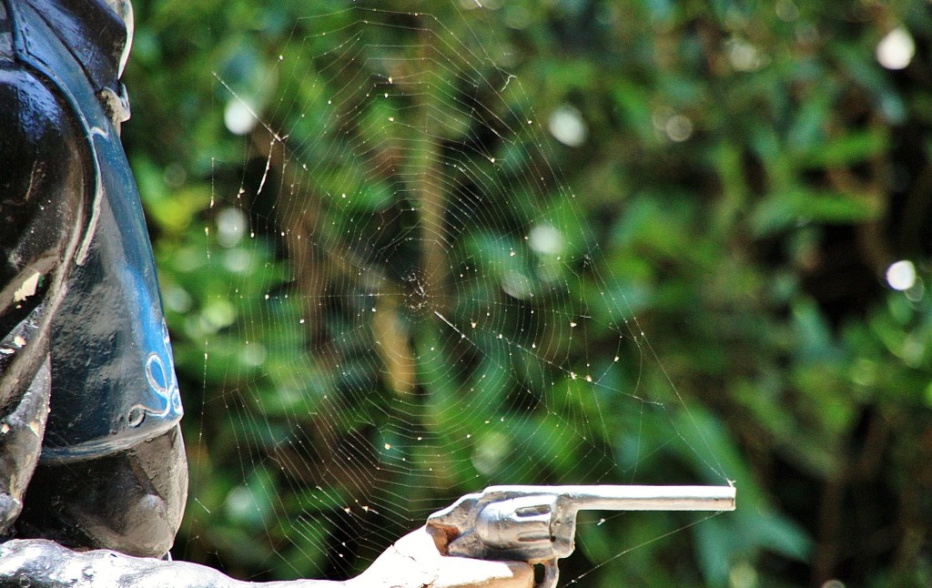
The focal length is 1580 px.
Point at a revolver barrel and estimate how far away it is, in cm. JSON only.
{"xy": [649, 497], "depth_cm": 121.4}
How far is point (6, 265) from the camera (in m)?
1.095
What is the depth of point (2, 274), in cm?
109.3
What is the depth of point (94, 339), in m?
1.270
